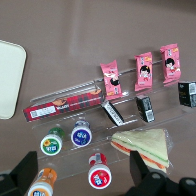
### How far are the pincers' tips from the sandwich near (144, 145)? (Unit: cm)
I'd put it at 25.8cm.

